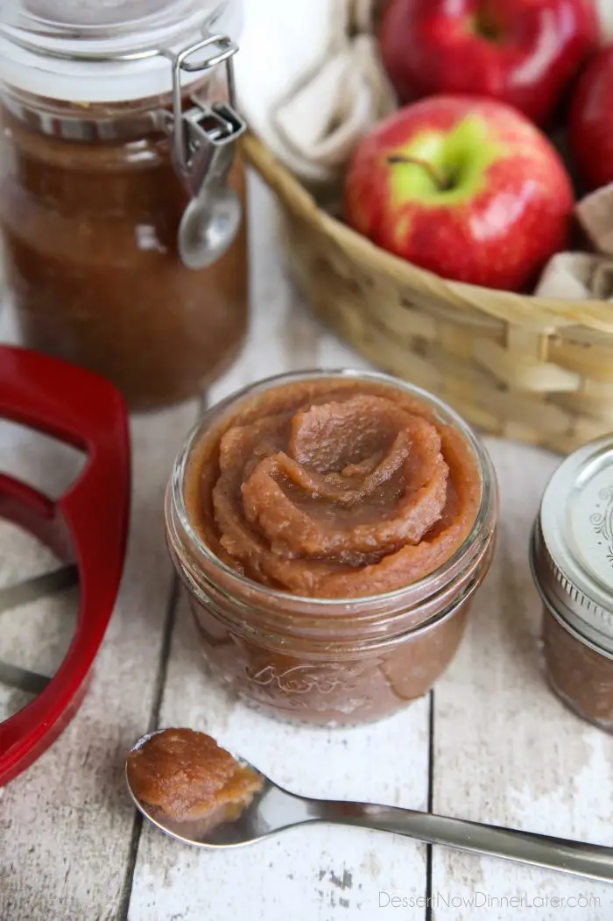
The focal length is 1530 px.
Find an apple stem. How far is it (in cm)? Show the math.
Pixel: (425, 166)
Edge pixels: (393, 154), (448, 182)
Span in the image = √((448 - 393)² + (182 - 154)²) = 62 px
Actual span ≈ 1.8 cm
Depth = focal length · actual span / span in the image = 1530 · 1.8 / 62 = 44.4 cm
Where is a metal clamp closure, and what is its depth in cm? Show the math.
Pixel: (203, 118)
Edge pixels: (198, 194), (209, 35)
Span in the image = √((209 - 198)² + (194 - 35)²) = 159 px
Actual span ≈ 4.1 cm
Depth = focal length · actual span / span in the image = 1530 · 4.1 / 159 = 39.5 cm
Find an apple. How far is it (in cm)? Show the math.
Pixel: (462, 192)
Edge pixels: (352, 159), (569, 224)
Span in the image = √((569 - 352)² + (224 - 159)²) = 227 px
Actual span ≈ 6.5 cm
Depth = focal length · actual span / span in the image = 1530 · 6.5 / 227 = 43.8 cm
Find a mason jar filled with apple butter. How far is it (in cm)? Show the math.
Pixel: (331, 541)
Edge pixels: (318, 724), (348, 371)
Span in the image = √((348 - 318)² + (724 - 371)²) = 354 px
Actual span ≈ 8.5 cm
Depth = focal length · actual span / span in the image = 1530 · 8.5 / 354 = 36.7 cm
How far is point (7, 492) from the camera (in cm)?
42.0
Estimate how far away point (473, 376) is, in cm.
43.4
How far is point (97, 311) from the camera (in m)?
0.43
